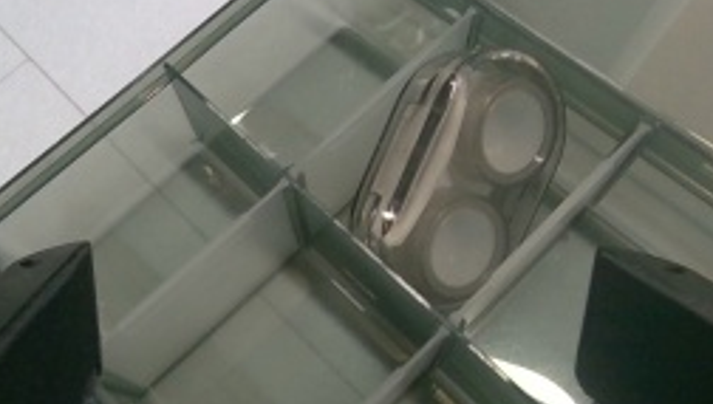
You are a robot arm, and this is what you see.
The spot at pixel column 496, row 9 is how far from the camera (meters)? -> 0.160 m
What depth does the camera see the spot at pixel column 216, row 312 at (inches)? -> 6.3 in
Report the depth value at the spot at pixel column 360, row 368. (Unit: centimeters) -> 16.2 cm
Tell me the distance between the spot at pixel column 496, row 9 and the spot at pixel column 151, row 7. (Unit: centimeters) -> 12.4 cm
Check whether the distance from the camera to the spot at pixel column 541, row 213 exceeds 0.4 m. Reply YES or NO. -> NO
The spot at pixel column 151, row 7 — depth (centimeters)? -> 21.7 cm
